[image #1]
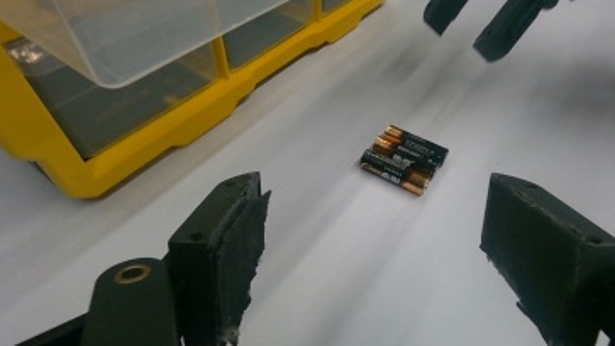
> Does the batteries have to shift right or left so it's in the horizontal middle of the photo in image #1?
left
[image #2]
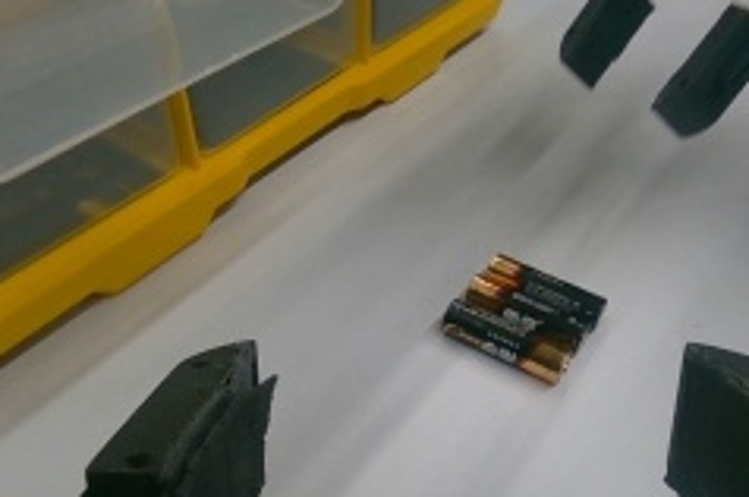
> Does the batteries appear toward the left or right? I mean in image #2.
right
